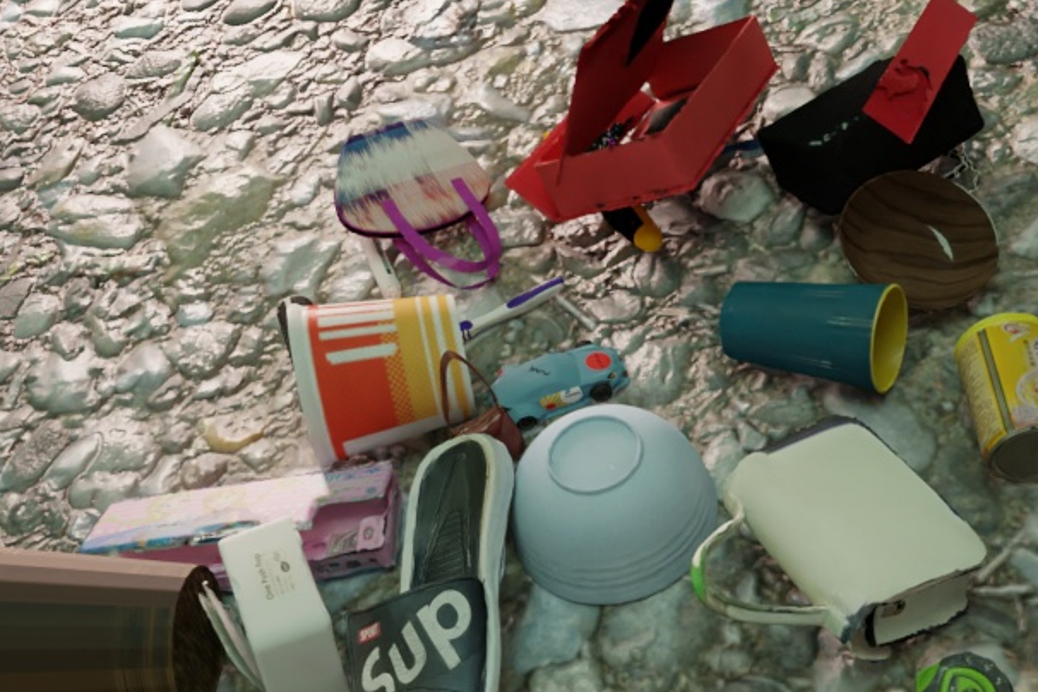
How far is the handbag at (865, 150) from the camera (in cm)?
125.8
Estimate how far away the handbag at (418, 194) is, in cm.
132.2
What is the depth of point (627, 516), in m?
1.05
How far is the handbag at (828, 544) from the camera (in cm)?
100.1
